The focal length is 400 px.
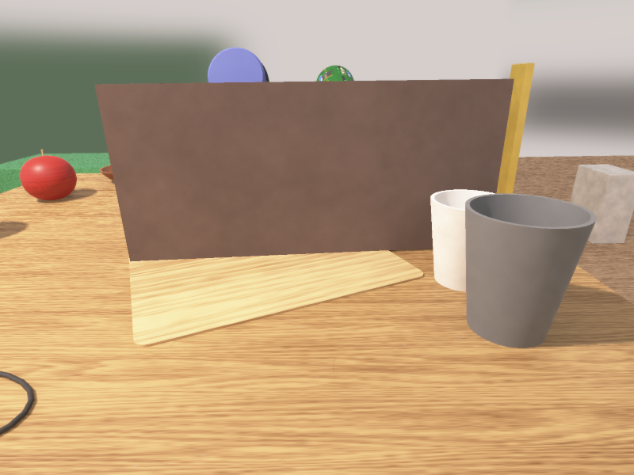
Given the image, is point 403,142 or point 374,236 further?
point 374,236

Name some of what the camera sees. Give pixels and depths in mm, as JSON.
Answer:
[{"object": "cup", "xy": [520, 264], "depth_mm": 245}]

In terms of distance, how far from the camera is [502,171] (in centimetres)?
217.3

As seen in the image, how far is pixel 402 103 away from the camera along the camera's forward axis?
37.5 cm

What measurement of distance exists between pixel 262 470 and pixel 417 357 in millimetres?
124

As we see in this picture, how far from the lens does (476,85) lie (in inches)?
14.75

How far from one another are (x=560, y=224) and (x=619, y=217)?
8.219 ft

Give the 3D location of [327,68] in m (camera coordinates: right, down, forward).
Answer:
(0.014, -0.227, 0.536)

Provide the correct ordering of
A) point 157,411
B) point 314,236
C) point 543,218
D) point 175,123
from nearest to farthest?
point 157,411 < point 543,218 < point 175,123 < point 314,236

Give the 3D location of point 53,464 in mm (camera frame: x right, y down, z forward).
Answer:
(-128, 110, 195)

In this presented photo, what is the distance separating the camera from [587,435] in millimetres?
206

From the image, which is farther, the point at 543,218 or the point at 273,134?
the point at 273,134

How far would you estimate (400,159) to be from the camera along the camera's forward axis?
394 mm

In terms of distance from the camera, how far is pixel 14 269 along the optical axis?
1.314 feet

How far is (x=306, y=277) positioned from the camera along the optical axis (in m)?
0.372

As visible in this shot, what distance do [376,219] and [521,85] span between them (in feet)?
6.407

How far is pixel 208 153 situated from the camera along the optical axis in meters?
0.378

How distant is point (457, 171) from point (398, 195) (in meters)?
0.064
